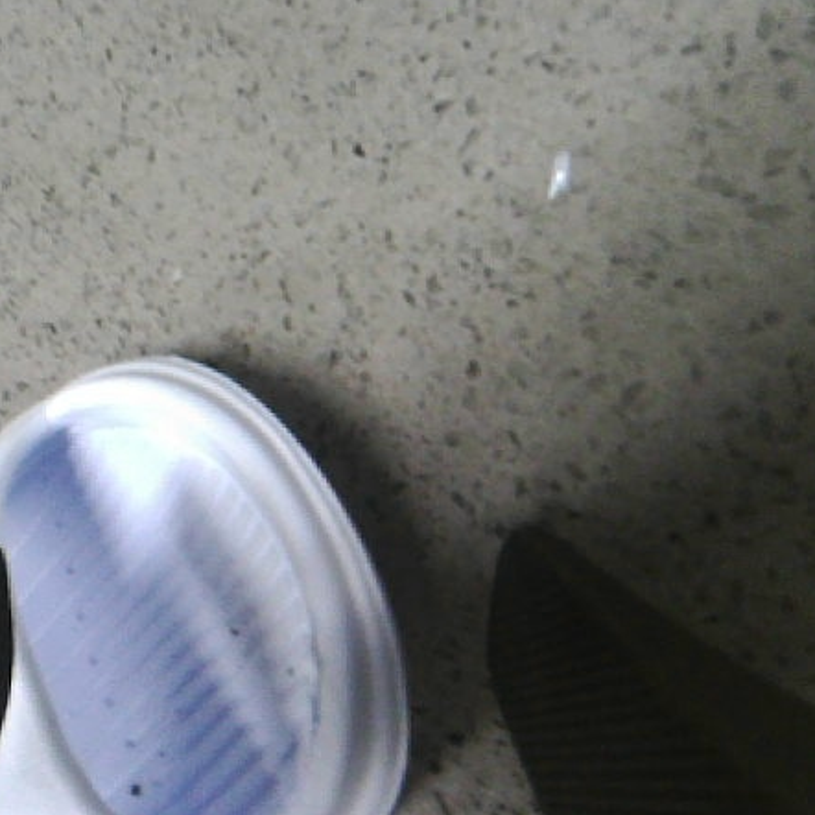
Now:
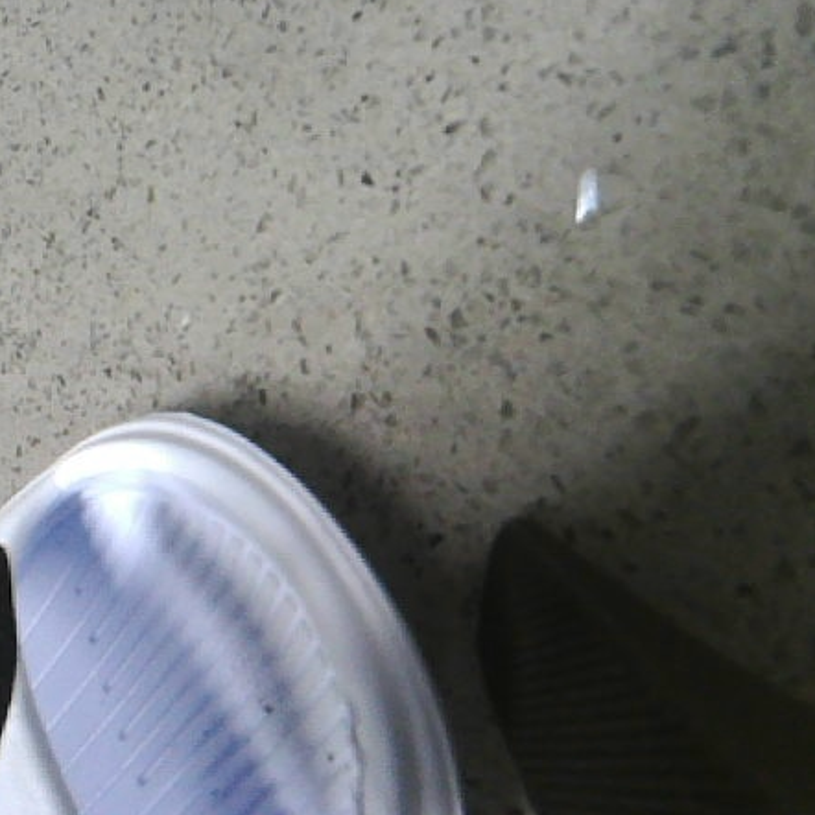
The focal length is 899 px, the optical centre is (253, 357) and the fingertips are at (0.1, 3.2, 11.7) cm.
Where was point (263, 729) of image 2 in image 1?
[229, 650]
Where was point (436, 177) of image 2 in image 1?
[422, 152]
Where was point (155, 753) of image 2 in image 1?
[124, 676]
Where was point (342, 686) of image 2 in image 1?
[305, 607]
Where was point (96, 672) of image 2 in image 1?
[72, 600]
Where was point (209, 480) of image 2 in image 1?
[195, 418]
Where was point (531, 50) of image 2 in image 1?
[519, 38]
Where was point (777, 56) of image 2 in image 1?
[738, 57]
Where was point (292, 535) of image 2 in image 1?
[273, 474]
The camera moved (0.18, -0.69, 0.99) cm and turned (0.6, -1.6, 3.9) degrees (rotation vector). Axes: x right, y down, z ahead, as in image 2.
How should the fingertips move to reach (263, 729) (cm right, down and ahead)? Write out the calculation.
Match in image 1: (229, 650)
Lens distortion: small
Corrected for the turn = (229, 650) rotated by (-0.6, 1.6, -3.9) degrees = (274, 661)
Parallax in y = 661 - 729 = -68 px
Pixels from centre = 661 - 357 = 304 px
Depth = (focal length × move down - pixels from centre × move ahead) / parallax = (899 × (-0.69) - 304 × 0.99) / (-68) = (-620.31 - 300.96) / (-68) = -921.27 / (-68) = 13.5 cm
Right of the camera = (x - centre x) × depth / focal length = (263 - 253) × 13.5 / 899 = 0.2 cm
Down from the camera = (y - centre y) × depth / focal length = (729 - 357) × 13.5 / 899 = 5.6 cm
From the fingertips = (right, down, depth) - fingertips = (0.2, 5.6, 13.5) - (0.1, 3.2, 11.7) = (0.1, 2.4, 1.8) cm
Between the fingers? no
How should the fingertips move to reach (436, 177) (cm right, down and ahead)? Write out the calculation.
Match in image 1: (422, 152)
Lens distortion: small
Corrected for the turn = (422, 152) rotated by (-0.6, 1.6, -3.9) degrees = (434, 149)
Parallax in y = 149 - 177 = -28 px
Pixels from centre = 149 - 357 = -208 px
Depth = (focal length × move down - pixels from centre × move ahead) / parallax = (899 × (-0.69) - (-208) × 0.99) / (-28) = (-620.31 - (-205.92)) / (-28) = -414.39 / (-28) = 14.8 cm
Right of the camera = (x - centre x) × depth / focal length = (436 - 253) × 14.8 / 899 = 3.0 cm
Down from the camera = (y - centre y) × depth / focal length = (177 - 357) × 14.8 / 899 = -3.0 cm
From the fingertips = (right, down, depth) - fingertips = (3.0, -3.0, 14.8) - (0.1, 3.2, 11.7) = (2.9, -6.2, 3.1) cm
Between the fingers? no
